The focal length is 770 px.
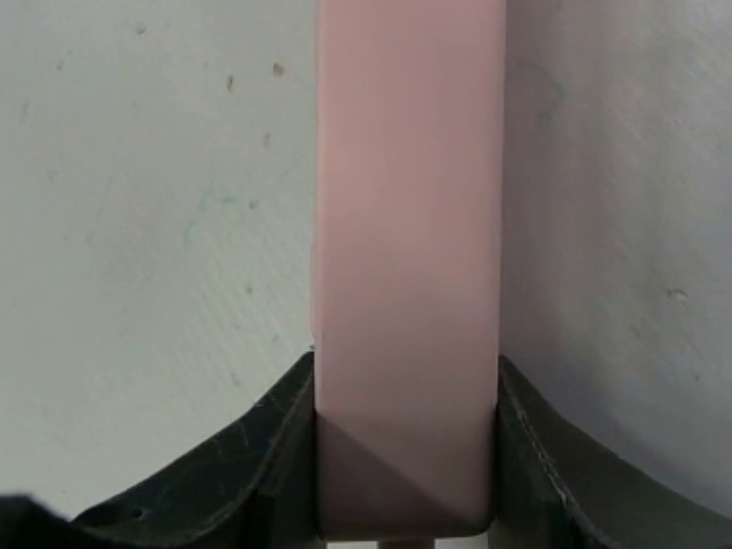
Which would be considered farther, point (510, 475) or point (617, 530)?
point (510, 475)

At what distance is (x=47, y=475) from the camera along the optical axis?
0.246m

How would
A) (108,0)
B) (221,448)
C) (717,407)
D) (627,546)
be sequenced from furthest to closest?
(108,0) > (717,407) > (221,448) > (627,546)

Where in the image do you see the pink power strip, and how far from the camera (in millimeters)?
(410,188), 109 millimeters

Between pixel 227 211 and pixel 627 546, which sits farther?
pixel 227 211

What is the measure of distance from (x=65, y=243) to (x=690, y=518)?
203 millimetres

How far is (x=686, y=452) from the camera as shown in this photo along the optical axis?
0.130 meters

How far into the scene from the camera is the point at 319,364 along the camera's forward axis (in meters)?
0.112

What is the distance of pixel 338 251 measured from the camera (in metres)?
0.111

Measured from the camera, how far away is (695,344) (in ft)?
0.419

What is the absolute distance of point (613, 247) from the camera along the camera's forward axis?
13.5 cm

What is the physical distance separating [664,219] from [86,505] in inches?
7.43

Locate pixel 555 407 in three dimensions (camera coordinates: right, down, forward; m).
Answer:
(0.036, 0.025, 0.144)

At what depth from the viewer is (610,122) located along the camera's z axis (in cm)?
13.4

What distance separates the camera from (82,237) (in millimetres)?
226

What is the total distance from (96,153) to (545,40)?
13.5 cm

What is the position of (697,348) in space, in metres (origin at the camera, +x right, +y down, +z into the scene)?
(0.057, 0.013, 0.127)

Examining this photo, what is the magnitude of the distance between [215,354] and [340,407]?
3.60 inches
